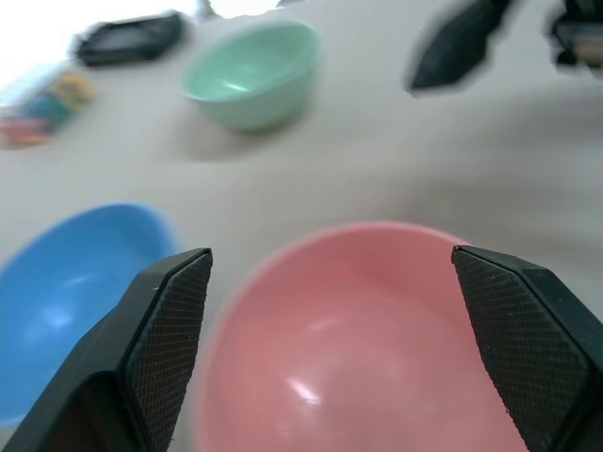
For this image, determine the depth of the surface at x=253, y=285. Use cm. 18 centimetres, roughly.
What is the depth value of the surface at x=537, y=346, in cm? Close to 7 centimetres.
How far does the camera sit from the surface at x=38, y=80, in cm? 50 centimetres, roughly.
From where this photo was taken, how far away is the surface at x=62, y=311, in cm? Depth: 26 centimetres.
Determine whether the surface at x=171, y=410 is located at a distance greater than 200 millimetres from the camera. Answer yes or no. No
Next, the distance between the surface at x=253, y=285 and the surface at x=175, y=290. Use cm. Close to 11 centimetres.
